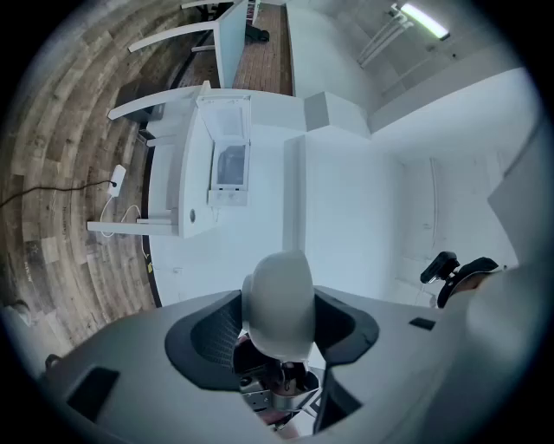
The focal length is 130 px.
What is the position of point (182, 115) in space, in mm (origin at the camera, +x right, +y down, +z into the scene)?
(-458, -514, 443)

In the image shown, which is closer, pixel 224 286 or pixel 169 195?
pixel 169 195

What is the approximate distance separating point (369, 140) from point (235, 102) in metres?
1.18

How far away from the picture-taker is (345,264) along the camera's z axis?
114.1 cm

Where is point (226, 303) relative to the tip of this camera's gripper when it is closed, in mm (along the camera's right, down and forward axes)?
(-41, -1, -37)

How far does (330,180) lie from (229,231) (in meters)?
0.95

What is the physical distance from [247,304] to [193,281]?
124.9 cm

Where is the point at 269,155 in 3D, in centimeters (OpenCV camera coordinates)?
(-6.3, -57.9, 106.7)

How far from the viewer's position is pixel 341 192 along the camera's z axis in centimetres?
107.7

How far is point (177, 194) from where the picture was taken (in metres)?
0.45

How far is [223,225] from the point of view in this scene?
3.376 feet

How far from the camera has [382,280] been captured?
1.32m

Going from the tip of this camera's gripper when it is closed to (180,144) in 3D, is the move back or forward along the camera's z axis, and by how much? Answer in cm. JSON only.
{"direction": "forward", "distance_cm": 33.7}

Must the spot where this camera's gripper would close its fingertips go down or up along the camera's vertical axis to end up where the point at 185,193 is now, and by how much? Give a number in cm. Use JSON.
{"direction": "up", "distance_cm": 16.4}

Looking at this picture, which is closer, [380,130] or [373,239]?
[380,130]

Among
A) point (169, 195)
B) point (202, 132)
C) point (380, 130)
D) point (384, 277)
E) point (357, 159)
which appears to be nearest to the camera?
point (169, 195)

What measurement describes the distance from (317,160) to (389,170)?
1.06m

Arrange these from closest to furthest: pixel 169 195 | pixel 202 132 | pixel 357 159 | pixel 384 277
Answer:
pixel 169 195
pixel 202 132
pixel 357 159
pixel 384 277

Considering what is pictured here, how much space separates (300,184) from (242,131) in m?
0.64

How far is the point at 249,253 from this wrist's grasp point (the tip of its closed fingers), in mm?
1030

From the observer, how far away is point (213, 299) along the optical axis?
76 millimetres

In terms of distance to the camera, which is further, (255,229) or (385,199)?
(385,199)

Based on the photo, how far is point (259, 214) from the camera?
108.4 cm

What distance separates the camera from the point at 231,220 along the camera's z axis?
3.410 ft

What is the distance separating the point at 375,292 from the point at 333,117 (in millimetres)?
1966

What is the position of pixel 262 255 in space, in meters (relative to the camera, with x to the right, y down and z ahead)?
(-0.123, 0.292, 1.112)

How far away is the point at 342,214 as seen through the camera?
1.09 m
